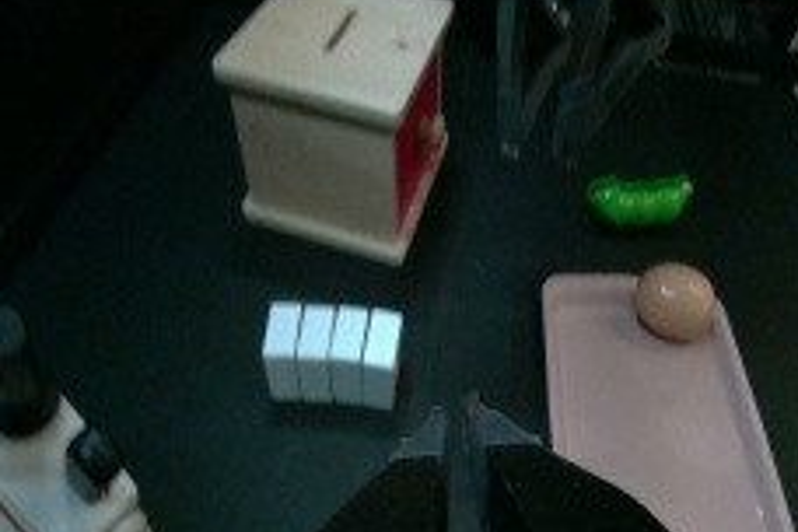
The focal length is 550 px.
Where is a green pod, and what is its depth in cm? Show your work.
Position in the image: (656, 201)
Edge pixels: (589, 201), (687, 201)
Apparent size = 687 − 589 = 98 px
Actual size ≈ 8.1 cm
Distance from the camera = focal length × actual size / apparent size = 550 × 8.1 / 98 = 45.5 cm
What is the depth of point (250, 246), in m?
0.43
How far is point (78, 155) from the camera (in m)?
0.48
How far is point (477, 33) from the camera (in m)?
0.61
